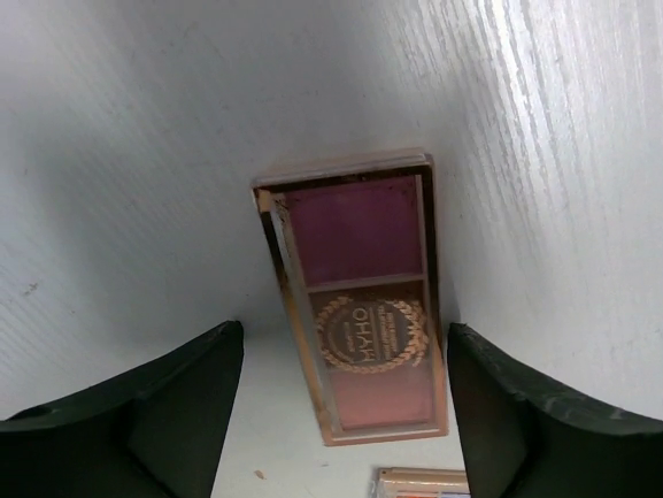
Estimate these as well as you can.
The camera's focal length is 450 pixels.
Is the gripper lined up with the palette at column 348, row 223 to within 50 millimetres?
Answer:
yes
